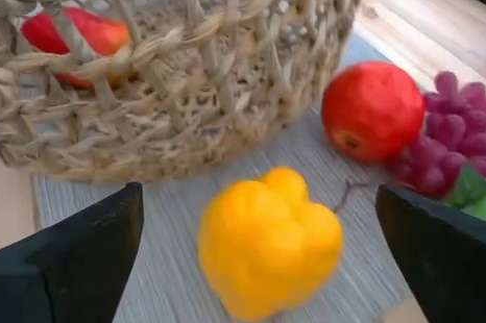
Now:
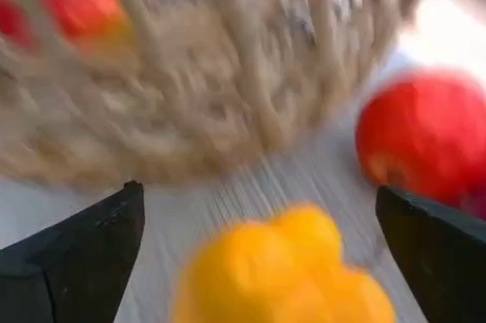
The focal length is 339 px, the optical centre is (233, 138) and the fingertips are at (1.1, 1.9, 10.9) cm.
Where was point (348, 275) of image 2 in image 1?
[312, 207]
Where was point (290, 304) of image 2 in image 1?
[273, 227]
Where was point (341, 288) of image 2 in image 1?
[307, 216]
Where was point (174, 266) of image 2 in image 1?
[193, 222]
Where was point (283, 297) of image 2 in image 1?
[268, 223]
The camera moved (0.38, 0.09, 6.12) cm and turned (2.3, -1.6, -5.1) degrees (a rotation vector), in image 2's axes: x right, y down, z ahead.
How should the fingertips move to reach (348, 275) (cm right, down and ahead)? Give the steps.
In image 1: (312, 207)
Lens distortion: small
With the camera's turn undone = (312, 207) rotated by (-2.3, 1.6, 5.1) degrees = (316, 229)
Disparity in y = 229 - 275 = -46 px
Pixels from centre = 229 - 138 = 91 px
Depth = (focal length * move down - pixels from centre * move ahead) / disparity = (339 * 0.09 - 91 * 6.12) / (-46) = (30.51 - 556.92) / (-46) = -526.41 / (-46) = 11.4 cm
Right of the camera = (x - centre x) * depth / focal length = (348 - 233) * 11.4 / 339 = 3.9 cm
Down from the camera = (y - centre y) * depth / focal length = (275 - 138) * 11.4 / 339 = 4.6 cm
From the fingertips = (right, down, depth) - fingertips = (3.9, 4.6, 11.4) - (1.1, 1.9, 10.9) = (2.8, 2.7, 0.5) cm
Is that point where the fingertips would close? no
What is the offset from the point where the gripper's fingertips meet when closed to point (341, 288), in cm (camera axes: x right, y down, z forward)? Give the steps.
In image 1: (307, 216)
Lens distortion: small
With the camera's turn undone = (307, 216) rotated by (-2.3, 1.6, 5.1) degrees = (310, 238)
Disparity in y = 238 - 288 = -50 px
Pixels from centre = 238 - 138 = 100 px
Depth = (focal length * move down - pixels from centre * move ahead) / disparity = (339 * 0.09 - 100 * 6.12) / (-50) = (30.51 - 612) / (-50) = -581.49 / (-50) = 11.6 cm
Right of the camera = (x - centre x) * depth / focal length = (341 - 233) * 11.6 / 339 = 3.7 cm
Down from the camera = (y - centre y) * depth / focal length = (288 - 138) * 11.6 / 339 = 5.1 cm
From the fingertips = (right, down, depth) - fingertips = (3.7, 5.1, 11.6) - (1.1, 1.9, 10.9) = (2.6, 3.2, 0.7) cm
Is that point where the fingertips would close? no
